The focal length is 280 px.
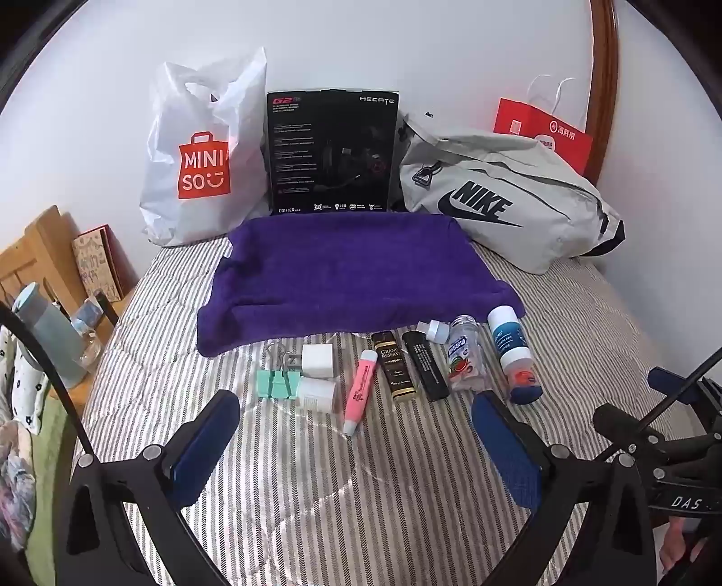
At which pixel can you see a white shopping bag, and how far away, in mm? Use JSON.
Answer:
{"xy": [198, 152], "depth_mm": 298}

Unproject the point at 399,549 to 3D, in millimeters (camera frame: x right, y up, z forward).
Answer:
(31, -173, 146)

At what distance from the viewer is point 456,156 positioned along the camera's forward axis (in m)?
0.388

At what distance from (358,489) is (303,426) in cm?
7.2

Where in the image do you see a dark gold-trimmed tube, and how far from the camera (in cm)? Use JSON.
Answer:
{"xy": [393, 371], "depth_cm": 25.2}

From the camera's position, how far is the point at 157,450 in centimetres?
6.1

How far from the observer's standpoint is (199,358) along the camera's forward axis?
25.9cm

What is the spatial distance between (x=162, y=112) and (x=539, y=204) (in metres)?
0.586

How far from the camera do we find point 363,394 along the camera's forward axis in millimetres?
233

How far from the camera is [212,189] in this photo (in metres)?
0.339

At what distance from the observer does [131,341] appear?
265 millimetres

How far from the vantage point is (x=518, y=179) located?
341mm

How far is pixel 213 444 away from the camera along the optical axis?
0.079 metres

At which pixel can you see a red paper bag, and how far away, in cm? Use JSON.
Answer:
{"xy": [545, 131], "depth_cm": 35.4}

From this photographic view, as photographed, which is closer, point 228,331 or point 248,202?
point 228,331

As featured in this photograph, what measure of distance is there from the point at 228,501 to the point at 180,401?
0.110 m

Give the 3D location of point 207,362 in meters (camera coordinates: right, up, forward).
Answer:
(-0.156, -0.051, 0.256)

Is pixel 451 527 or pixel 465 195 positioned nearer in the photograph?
pixel 451 527

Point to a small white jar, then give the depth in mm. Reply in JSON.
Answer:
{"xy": [318, 395], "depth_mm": 215}

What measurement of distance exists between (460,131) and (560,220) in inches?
8.07

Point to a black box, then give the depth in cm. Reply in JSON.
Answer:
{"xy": [331, 152], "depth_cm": 39.4}

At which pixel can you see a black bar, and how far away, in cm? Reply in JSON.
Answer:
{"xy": [425, 366], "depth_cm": 25.4}

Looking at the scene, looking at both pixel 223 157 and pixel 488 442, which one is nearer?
pixel 488 442
